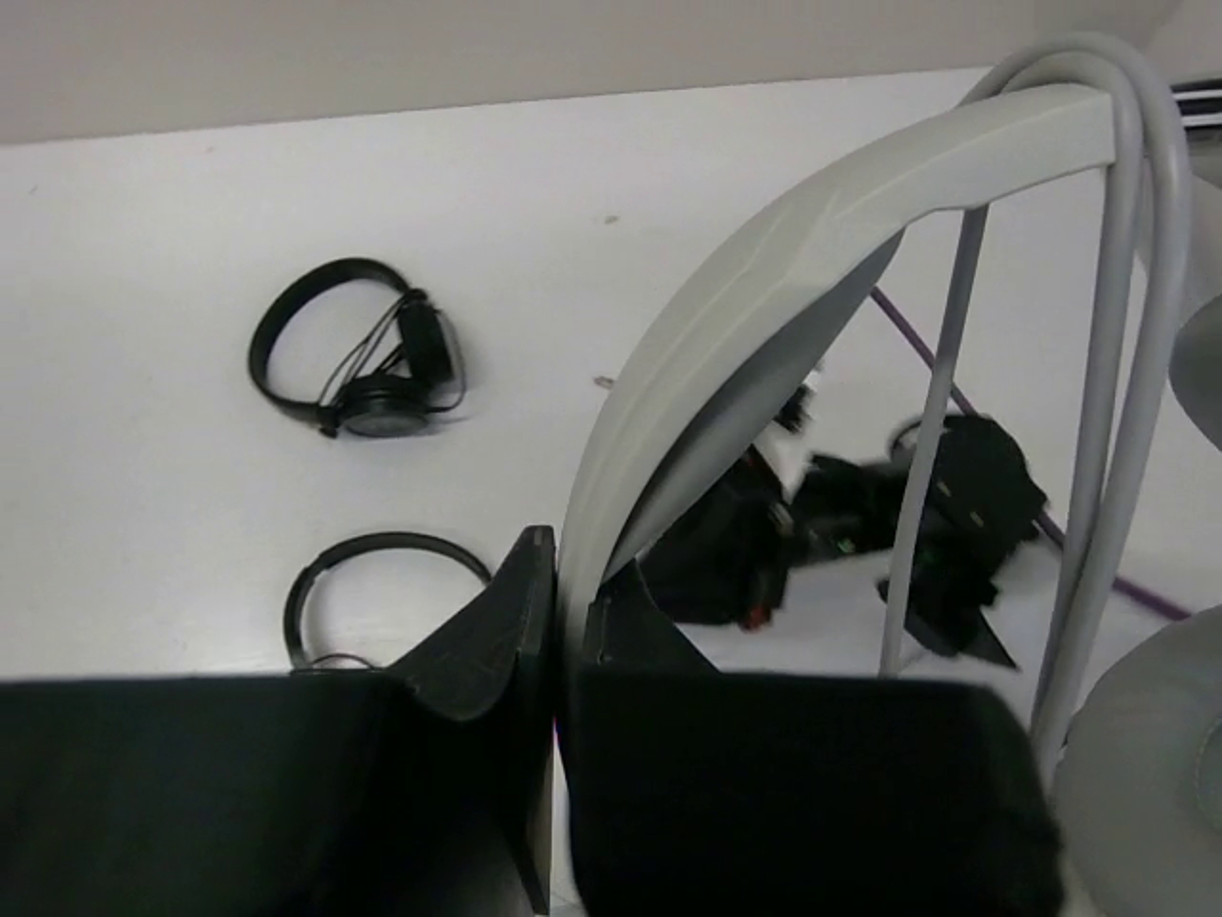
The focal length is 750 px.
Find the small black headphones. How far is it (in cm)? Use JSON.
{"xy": [384, 402], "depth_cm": 56.4}
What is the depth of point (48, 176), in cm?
65.8
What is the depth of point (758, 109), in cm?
75.4
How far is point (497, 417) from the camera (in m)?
0.629
